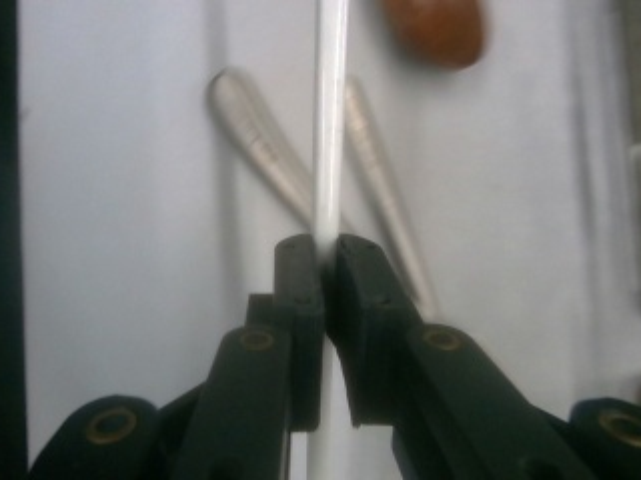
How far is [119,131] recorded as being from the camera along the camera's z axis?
0.162 m

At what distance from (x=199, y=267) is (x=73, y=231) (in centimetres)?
4.9

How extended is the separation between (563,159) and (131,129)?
180mm

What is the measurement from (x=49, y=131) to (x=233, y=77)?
0.073 m

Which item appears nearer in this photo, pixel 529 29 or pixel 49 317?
pixel 49 317

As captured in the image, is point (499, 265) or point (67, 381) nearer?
point (67, 381)

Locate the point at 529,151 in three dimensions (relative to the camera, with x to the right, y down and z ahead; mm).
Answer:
(89, -38, 192)

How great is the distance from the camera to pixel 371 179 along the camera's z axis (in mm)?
177

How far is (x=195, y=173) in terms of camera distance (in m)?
0.166

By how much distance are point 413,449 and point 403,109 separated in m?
0.144

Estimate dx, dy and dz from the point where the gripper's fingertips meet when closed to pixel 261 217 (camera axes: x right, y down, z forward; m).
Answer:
(-0.023, -0.018, 0.058)

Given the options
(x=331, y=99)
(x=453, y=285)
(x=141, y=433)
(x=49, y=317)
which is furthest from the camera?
(x=453, y=285)

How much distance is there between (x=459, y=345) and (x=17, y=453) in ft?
0.559

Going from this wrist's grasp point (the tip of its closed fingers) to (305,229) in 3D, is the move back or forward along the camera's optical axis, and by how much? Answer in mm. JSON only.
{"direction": "forward", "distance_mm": 60}

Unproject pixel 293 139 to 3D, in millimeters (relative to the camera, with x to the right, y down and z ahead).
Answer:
(-11, -40, 174)

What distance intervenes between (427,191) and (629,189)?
0.091 m

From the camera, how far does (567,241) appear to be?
0.194 metres

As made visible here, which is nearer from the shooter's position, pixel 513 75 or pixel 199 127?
pixel 199 127

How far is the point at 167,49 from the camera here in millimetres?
166

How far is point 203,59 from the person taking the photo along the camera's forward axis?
0.553 ft

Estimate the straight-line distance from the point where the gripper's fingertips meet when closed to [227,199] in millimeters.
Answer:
71

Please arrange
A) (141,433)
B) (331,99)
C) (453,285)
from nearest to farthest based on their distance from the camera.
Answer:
(141,433) → (331,99) → (453,285)

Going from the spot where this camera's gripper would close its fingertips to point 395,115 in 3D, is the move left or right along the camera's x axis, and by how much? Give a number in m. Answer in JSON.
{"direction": "right", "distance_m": 0.031}

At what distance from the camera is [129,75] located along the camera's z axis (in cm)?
16.3

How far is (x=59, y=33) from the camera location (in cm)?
15.9

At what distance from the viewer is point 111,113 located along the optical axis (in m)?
0.161

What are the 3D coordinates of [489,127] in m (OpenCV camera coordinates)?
(0.071, -0.048, 0.189)
